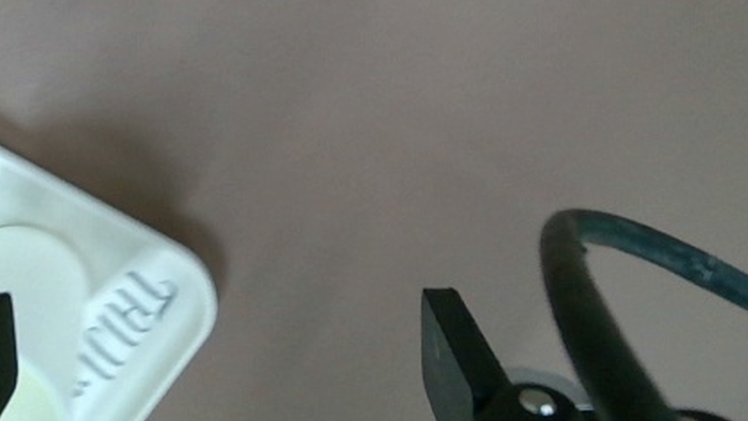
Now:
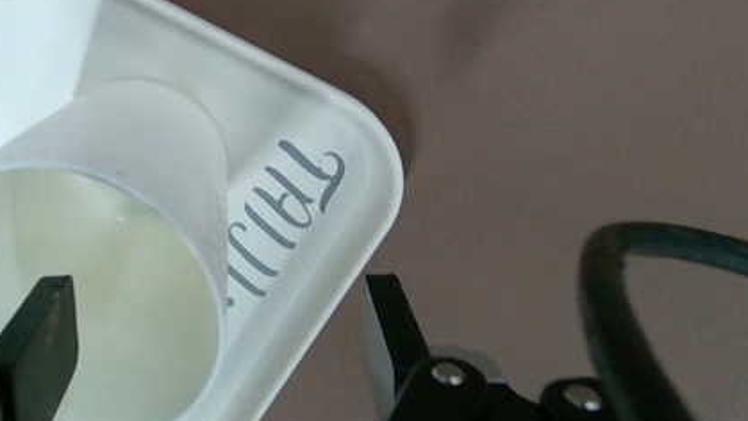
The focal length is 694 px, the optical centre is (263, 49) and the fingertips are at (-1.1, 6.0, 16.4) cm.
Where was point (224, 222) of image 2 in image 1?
[79, 330]
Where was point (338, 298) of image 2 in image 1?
[164, 387]
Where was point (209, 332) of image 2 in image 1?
out of view
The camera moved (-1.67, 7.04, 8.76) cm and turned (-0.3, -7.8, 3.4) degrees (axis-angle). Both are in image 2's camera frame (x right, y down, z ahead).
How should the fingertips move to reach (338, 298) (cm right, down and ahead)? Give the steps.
Same point in image 1: (164, 387)
Lens distortion: small
Corrected for the turn = (164, 387) rotated by (0.3, 7.8, -3.4) degrees = (279, 382)
Disparity in y = 382 − 298 = 84 px
Pixels from centre = 382 − 49 = 333 px
Depth = (focal length × move down − pixels from centre × move ahead) / disparity = (694 × 7.04 − 333 × 8.76) / 84 = (4885.76 − 2917.08) / 84 = 1968.68 / 84 = 23.4 cm
Right of the camera = (x − centre x) × depth / focal length = (338 − 263) × 23.4 / 694 = 2.5 cm
Down from the camera = (y − centre y) × depth / focal length = (298 − 49) × 23.4 / 694 = 8.4 cm
Offset = (right, down, depth) − fingertips = (2.5, 8.4, 23.4) − (-1.1, 6.0, 16.4) = (3.6, 2.4, 7.0) cm
Between the fingers? no
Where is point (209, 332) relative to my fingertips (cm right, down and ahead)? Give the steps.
Same point in image 1: out of view, so can't triangulate
Estimated depth ≈ 17.3 cm
Right of the camera = (x − centre x) × depth / focal length = (209 − 263) × 17.3 / 694 = -1.3 cm
Down from the camera = (y − centre y) × depth / focal length = (332 − 49) × 17.3 / 694 = 7.1 cm
Offset = (right, down, depth) − fingertips = (-1.3, 7.1, 17.3) − (-1.1, 6.0, 16.4) = (-0.2, 1.1, 0.9) cm
Between the fingers? maybe
